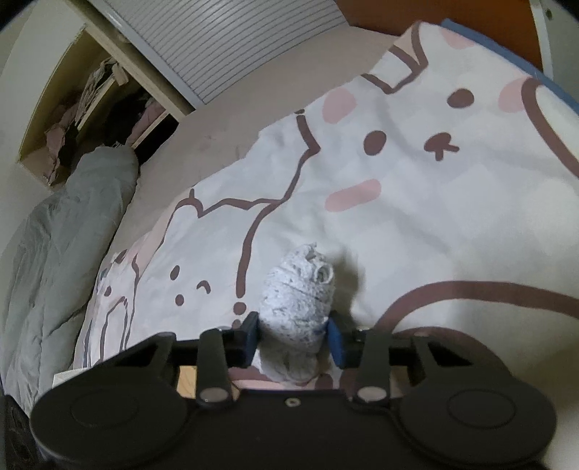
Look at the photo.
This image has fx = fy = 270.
Depth estimate for the point at (128, 269), please. In inches, please. Digits only.

15.9

From the camera's point of view, is the point at (98, 72) or the point at (138, 95) farther away?

point at (138, 95)

Distance of the point at (515, 141) from the lens, in inches? Digits only.

4.6

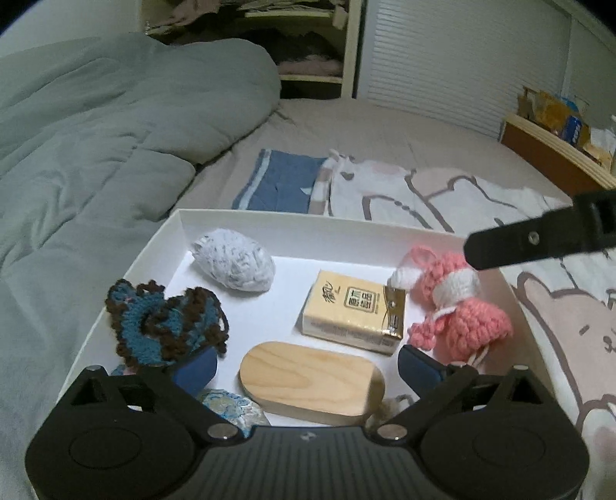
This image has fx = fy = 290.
Depth estimate for the point at (83, 174), please. In inches, please. Digits only.

8.2

From the camera's point of view, is the point at (177, 69) or the point at (105, 110) farther away?

point at (177, 69)

Distance of the point at (80, 232) from the lens, in inches? Digits only.

7.6

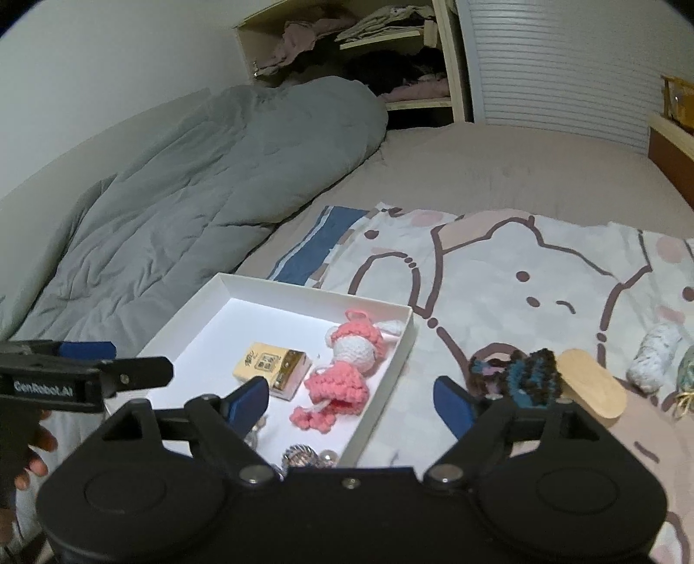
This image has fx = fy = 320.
Depth estimate for the point at (288, 193), please. In inches, please. Digits only.

25.4

From the camera's point of view, is the point at (446, 430) or the point at (605, 244) farther away?

point at (605, 244)

Distance of the point at (569, 188) from the lens, in inches? Digits only.

20.5

